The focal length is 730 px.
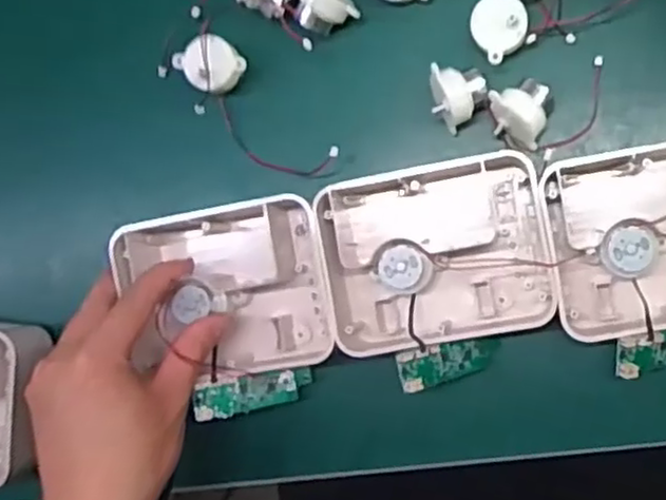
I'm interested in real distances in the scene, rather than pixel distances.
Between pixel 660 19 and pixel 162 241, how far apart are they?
335 mm

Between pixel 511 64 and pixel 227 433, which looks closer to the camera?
pixel 511 64

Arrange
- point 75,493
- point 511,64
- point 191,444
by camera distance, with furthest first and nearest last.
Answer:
1. point 191,444
2. point 511,64
3. point 75,493

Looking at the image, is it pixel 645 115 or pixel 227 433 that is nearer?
pixel 645 115

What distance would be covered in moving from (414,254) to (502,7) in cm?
14.8

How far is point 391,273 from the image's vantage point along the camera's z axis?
411 millimetres

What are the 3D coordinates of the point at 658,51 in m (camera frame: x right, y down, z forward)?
(0.190, -0.117, 0.403)

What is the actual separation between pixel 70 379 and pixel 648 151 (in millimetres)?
323

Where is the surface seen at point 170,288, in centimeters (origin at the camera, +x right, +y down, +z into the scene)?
(-9.1, 2.2, 43.6)

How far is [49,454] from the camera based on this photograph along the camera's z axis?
0.394 m

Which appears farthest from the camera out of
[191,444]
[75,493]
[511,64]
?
[191,444]

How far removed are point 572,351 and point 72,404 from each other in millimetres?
302

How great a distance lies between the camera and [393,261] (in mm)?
411

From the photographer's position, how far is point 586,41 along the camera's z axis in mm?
413

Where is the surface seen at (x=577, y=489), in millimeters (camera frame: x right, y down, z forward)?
(171, 167, 485)

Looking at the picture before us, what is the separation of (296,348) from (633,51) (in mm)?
270

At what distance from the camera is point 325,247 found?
1.389 feet

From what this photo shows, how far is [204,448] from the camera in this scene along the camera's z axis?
0.476 metres

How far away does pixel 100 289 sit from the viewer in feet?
1.481

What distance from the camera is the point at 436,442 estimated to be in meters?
0.468

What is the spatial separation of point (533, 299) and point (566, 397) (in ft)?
0.311

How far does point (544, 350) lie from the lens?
0.470 m

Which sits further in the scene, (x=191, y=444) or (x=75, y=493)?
(x=191, y=444)
